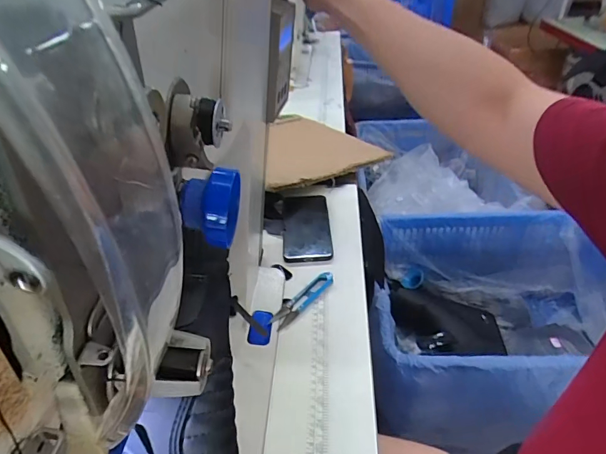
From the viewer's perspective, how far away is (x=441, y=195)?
46.66 inches

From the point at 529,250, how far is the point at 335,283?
72.8 cm

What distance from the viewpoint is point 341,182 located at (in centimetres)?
84.1

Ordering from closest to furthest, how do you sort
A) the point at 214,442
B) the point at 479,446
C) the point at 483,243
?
the point at 214,442
the point at 479,446
the point at 483,243

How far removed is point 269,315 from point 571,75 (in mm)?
1789

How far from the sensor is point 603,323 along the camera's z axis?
1036mm

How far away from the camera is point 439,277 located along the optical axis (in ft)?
3.79

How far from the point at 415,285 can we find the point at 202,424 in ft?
3.25

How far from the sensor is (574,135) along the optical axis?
1.033ft

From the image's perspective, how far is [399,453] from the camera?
58.9cm

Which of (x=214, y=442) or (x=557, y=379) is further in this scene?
(x=557, y=379)

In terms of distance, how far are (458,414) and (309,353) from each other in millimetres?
376

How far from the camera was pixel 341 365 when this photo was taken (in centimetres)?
49.8

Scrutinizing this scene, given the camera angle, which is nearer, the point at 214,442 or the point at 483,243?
the point at 214,442

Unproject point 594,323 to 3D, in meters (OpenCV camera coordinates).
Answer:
(0.768, 0.255, 1.067)

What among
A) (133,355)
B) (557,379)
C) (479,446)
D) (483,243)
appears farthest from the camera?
(483,243)

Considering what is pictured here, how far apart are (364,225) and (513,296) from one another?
68.7 centimetres

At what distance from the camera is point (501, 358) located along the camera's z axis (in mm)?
682

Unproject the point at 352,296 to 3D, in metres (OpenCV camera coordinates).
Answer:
(0.071, 0.100, 0.587)

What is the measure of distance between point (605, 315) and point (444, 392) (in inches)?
24.30

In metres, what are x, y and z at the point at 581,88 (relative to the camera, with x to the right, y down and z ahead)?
(1.107, -0.551, 1.618)

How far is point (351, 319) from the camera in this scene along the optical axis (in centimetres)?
55.5

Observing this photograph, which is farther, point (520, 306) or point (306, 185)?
point (520, 306)
